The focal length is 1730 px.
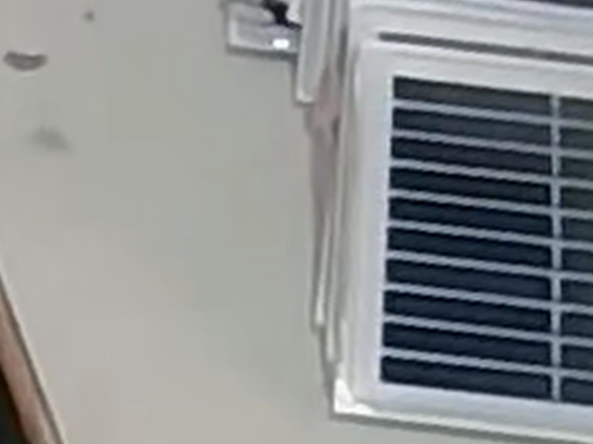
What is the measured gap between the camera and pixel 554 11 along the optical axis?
444 millimetres

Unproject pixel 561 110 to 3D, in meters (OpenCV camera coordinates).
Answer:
(0.063, -0.026, 0.423)

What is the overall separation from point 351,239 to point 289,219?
0.03 m

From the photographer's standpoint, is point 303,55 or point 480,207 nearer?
point 480,207

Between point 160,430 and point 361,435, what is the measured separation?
4.4cm

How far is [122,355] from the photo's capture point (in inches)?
15.07

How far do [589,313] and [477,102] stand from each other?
0.06 metres

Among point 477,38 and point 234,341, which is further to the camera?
point 477,38

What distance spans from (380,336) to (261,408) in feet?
0.10

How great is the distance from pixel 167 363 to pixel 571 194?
0.10 meters

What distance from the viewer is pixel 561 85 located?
428 millimetres

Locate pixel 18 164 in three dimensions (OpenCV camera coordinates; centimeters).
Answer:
(-6.8, -1.4, 42.4)

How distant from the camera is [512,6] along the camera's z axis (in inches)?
17.45

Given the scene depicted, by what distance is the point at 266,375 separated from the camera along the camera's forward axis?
0.39 metres

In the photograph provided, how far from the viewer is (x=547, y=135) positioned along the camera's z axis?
41.9 centimetres

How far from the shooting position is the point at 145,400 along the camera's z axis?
14.72 inches

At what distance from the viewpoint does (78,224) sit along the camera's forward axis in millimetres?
411

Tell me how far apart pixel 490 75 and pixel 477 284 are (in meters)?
0.06

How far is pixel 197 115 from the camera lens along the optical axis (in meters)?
0.45

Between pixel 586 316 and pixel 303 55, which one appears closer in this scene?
pixel 586 316

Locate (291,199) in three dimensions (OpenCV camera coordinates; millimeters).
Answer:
(-1, -6, 433)
